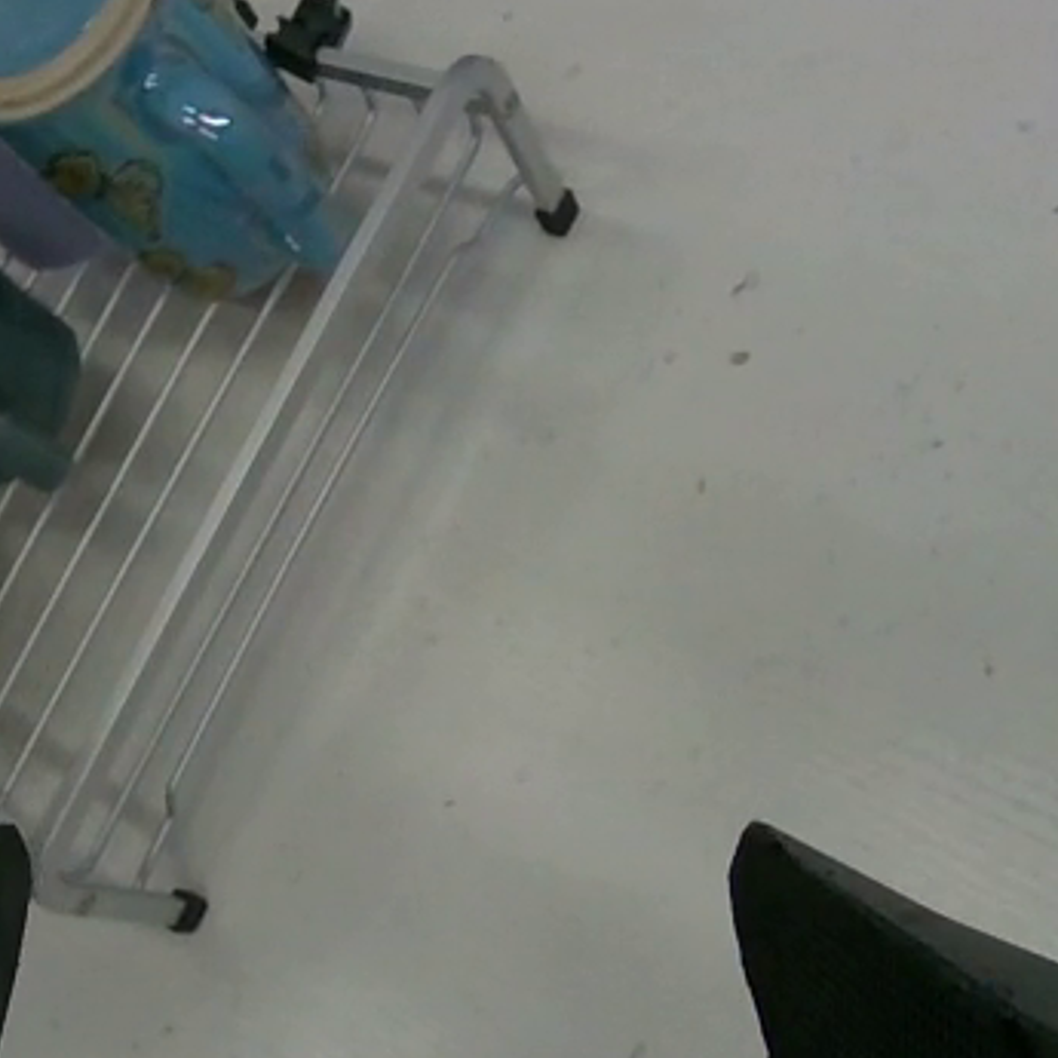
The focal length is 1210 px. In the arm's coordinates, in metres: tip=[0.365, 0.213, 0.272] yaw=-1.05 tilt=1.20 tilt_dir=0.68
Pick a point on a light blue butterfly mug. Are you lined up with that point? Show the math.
Light blue butterfly mug: pixel (90, 38)
Going straight down, the gripper lands at: (697, 950)
Offset right in the picture: about -0.124 m
Offset up in the picture: about 0.245 m
Picture right, in the arm's axes = (cos(yaw), sin(yaw)) = (cos(-1.05), sin(-1.05)) = (0.498, -0.867)
Picture up, in the arm's axes = (-sin(yaw), cos(yaw)) = (0.867, 0.498)
Move = offset right * picture right + offset up * picture up = -0.124 * (0.498, -0.867) + 0.245 * (0.867, 0.498) = (0.151, 0.230) m
Target = tip + move = (0.365, 0.213) + (0.151, 0.230) = (0.516, 0.443) m
Distance to move = sqrt(0.151^2 + 0.230^2) = 0.275 m
Lined up (within 0.02 m)? 0.275 >= 0.02, so no
